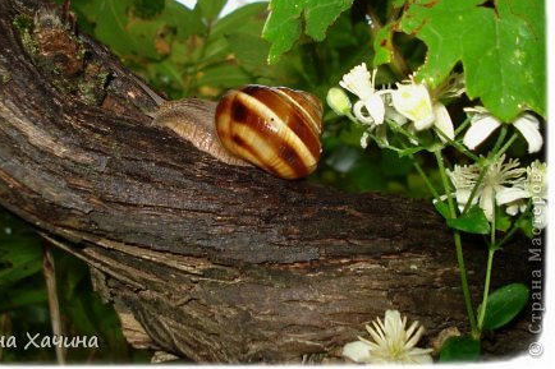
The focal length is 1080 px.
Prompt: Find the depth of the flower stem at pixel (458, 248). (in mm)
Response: 310

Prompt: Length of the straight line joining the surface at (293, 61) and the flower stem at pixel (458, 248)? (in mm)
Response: 124

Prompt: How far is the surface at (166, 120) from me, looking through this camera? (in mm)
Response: 331

